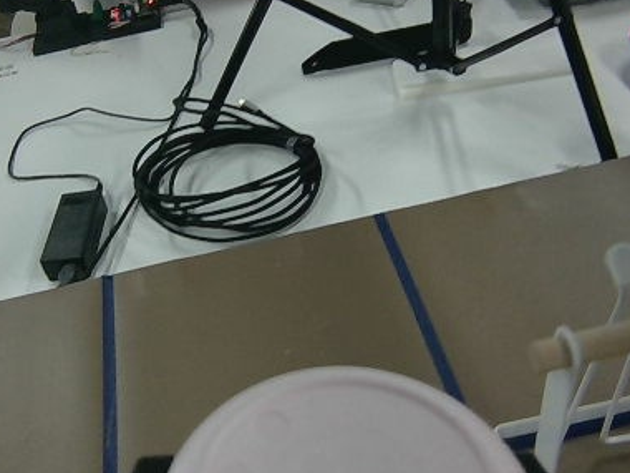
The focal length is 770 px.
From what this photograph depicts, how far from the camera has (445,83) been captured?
942mm

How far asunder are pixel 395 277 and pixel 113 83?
23.95 inches

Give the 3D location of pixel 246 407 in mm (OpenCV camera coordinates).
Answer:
(-12, 29, 131)

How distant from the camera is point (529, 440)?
487 mm

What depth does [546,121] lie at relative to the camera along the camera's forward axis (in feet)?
2.84

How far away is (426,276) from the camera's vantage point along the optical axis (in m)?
0.61

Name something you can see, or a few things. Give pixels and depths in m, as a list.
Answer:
- rack (554, 422): 0.383 m

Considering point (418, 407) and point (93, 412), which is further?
point (93, 412)

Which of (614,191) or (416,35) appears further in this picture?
(416,35)

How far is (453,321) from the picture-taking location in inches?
22.68

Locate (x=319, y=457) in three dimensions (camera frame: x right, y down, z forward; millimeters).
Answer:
(1, 35, 122)

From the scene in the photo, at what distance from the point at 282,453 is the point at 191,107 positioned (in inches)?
35.17

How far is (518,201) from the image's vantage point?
660mm

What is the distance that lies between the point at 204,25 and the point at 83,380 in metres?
0.69

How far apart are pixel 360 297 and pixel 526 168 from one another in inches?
11.91

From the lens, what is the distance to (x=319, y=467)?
12.0cm

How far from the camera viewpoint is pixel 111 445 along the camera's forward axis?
1.746 ft

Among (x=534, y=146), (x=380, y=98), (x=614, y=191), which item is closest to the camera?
(x=614, y=191)
